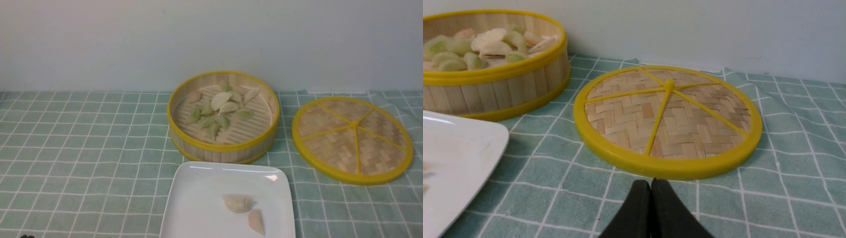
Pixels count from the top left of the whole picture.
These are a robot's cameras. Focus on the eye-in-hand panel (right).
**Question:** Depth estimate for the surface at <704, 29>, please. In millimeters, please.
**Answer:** 503 millimeters

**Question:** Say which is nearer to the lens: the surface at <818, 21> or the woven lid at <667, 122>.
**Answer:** The woven lid at <667, 122>

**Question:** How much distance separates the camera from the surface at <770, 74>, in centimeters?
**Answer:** 53.7 centimeters

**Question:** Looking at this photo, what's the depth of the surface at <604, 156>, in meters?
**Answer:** 0.321 meters

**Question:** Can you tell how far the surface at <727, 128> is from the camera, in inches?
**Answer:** 13.9 inches

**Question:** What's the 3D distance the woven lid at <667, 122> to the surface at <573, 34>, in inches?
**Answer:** 11.4 inches

